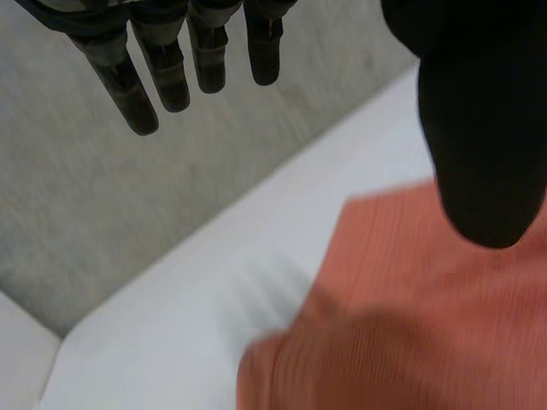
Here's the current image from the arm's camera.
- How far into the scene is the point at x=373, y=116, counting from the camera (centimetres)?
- 61.1 cm
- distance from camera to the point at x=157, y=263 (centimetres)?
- 60.9 cm
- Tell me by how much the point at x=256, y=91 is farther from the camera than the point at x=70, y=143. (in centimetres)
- 9.0 cm
